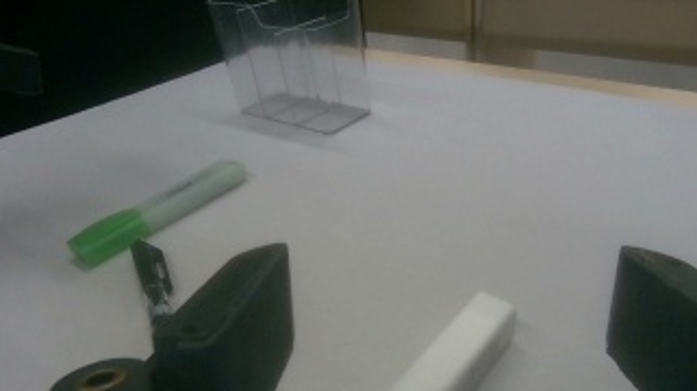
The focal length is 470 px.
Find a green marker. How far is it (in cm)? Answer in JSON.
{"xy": [105, 237], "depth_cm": 28.3}
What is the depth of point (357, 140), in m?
0.397
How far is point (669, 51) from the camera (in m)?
1.520
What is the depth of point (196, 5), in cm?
79.7
